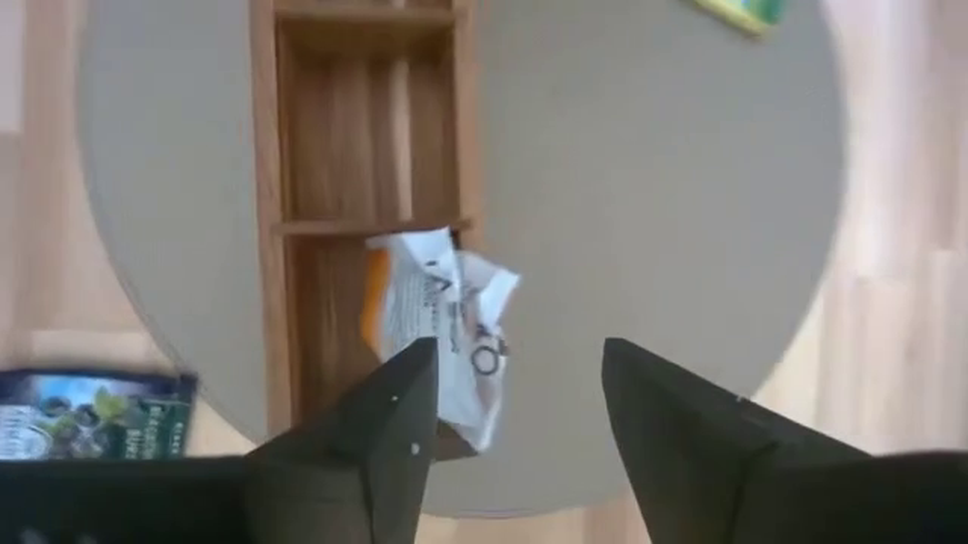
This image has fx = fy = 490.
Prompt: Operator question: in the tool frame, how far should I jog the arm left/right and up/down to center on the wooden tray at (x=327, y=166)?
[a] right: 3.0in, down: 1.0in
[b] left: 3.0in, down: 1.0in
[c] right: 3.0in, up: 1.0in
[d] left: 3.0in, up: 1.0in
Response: [d]

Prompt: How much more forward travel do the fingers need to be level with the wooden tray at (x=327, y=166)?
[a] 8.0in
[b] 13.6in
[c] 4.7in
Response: [c]

